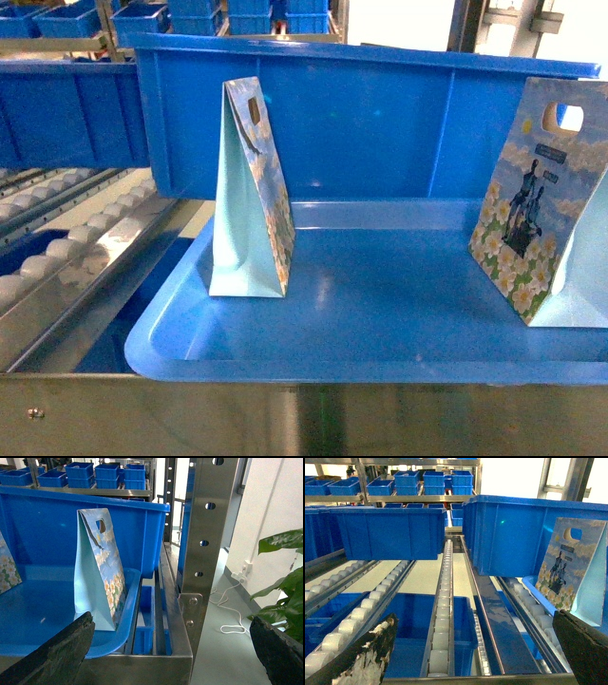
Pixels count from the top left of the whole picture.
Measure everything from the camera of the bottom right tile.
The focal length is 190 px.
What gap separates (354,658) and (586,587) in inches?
11.58

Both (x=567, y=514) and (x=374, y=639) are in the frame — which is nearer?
(x=374, y=639)

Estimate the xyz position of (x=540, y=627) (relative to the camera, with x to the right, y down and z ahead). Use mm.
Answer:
(117, 78, 281)

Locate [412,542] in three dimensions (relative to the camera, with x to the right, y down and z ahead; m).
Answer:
(-0.164, -0.112, 0.643)

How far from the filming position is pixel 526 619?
12.62 inches

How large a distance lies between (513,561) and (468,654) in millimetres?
369

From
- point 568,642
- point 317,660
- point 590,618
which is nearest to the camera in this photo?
point 568,642

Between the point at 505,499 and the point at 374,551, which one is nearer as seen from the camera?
the point at 505,499

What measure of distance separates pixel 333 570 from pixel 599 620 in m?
0.726

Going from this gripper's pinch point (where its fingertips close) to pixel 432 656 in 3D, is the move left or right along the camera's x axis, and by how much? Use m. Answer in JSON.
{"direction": "left", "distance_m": 0.046}

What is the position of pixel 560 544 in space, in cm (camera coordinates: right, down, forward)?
(16.9, -5.3, 32.0)

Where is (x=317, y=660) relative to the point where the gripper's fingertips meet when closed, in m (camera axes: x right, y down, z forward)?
(-0.187, 0.083, 0.134)

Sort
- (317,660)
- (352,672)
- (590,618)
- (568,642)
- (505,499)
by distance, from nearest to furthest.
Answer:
(352,672), (568,642), (317,660), (590,618), (505,499)

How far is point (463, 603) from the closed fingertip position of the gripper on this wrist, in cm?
80.5

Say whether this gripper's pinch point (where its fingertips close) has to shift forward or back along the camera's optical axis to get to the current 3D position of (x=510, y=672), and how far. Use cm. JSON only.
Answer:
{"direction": "forward", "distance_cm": 10.1}

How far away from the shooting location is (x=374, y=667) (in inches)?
3.02

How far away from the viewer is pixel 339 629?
299 mm

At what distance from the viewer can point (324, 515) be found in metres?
0.612

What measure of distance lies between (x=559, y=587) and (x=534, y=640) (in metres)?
0.096

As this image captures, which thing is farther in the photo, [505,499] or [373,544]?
[373,544]

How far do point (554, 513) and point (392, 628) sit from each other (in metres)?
0.405

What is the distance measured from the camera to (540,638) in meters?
0.267

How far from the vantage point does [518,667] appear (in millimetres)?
208

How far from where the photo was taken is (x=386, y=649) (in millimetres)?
86

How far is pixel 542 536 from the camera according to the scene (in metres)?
0.408

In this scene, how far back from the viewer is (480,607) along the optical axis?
33.5 cm

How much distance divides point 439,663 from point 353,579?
0.444 metres
